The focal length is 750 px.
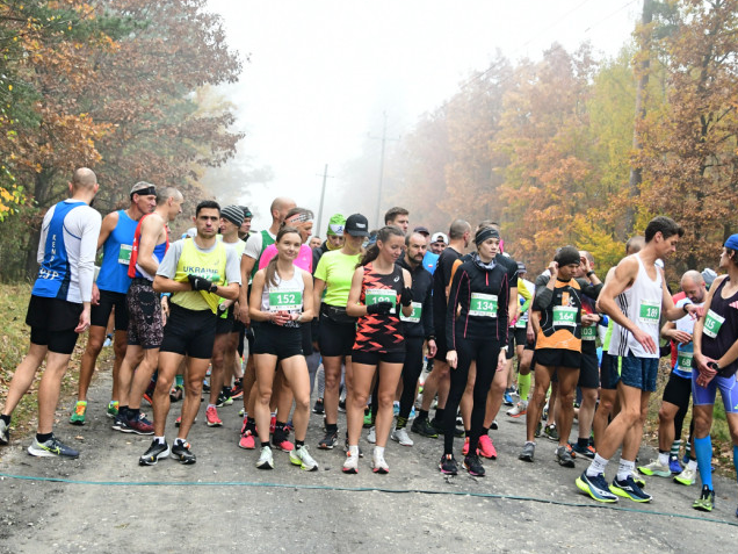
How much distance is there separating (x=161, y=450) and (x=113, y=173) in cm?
1871

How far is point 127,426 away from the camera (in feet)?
24.6

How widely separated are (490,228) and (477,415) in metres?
1.76

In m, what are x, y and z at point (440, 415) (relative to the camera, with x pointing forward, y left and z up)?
(8.49, -0.79, -1.53)

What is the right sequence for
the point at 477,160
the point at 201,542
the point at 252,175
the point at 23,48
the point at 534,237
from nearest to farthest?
the point at 201,542, the point at 23,48, the point at 534,237, the point at 477,160, the point at 252,175

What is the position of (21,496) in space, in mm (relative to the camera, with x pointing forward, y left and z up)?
(5342, 2458, -1547)

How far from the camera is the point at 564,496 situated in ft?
21.7

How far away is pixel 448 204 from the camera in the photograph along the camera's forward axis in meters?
45.8

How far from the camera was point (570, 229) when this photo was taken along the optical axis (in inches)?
1119

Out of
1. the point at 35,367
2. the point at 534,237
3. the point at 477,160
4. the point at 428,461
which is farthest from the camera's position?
the point at 477,160

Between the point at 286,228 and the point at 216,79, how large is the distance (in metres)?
23.7

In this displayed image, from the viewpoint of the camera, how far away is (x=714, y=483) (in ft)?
26.1

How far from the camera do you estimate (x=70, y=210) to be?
6.05 meters

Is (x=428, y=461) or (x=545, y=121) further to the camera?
(x=545, y=121)

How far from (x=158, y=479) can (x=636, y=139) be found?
21316 millimetres

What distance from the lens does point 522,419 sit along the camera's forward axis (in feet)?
35.7

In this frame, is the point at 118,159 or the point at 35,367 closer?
the point at 35,367

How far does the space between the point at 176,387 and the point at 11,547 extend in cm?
487

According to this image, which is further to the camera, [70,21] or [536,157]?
[536,157]

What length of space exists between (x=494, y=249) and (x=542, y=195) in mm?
25174

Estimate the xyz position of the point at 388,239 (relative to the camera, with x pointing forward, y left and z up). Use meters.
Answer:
(6.58, -0.17, 0.33)

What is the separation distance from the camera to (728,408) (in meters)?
6.62

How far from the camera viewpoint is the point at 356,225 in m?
6.94
